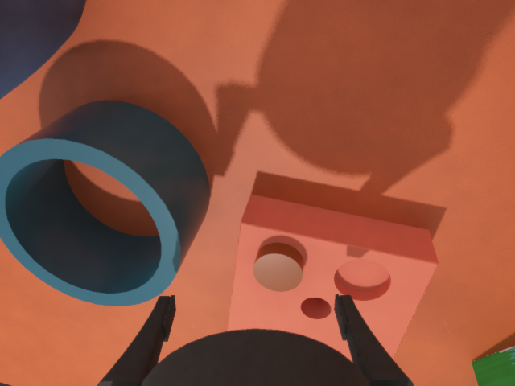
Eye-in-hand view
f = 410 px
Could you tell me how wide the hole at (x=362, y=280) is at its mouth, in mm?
27

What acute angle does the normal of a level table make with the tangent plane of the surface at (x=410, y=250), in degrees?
0

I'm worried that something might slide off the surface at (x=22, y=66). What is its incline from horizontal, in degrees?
83

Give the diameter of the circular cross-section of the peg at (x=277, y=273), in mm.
24

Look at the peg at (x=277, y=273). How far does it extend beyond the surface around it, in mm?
8

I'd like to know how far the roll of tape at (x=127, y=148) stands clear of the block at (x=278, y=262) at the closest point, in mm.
22

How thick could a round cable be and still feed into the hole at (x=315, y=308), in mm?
16

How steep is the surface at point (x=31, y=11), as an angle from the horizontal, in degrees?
82

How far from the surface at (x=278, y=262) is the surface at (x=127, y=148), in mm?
86

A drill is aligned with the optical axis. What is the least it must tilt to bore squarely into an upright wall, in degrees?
57

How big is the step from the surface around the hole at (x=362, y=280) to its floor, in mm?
7

